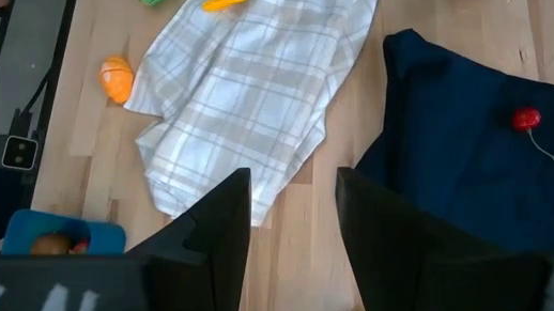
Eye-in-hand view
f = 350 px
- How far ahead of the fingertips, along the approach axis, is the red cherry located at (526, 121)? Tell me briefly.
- The red cherry located at (526, 121): 20.1 cm.
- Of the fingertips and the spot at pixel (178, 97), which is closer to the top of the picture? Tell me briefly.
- The spot at pixel (178, 97) is nearer the top of the picture than the fingertips.
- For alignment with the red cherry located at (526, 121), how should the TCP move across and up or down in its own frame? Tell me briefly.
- Shift 22.9 cm right and 5.5 cm down.
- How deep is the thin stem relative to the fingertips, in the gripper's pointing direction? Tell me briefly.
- That'd be 19.4 cm.
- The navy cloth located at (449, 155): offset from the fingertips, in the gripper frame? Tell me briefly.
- Shift 16.2 cm right, 8.9 cm down and 19.8 cm forward.
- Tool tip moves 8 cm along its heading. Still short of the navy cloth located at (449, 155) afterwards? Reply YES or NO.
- YES
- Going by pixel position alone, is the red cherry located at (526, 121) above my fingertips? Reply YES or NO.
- YES.
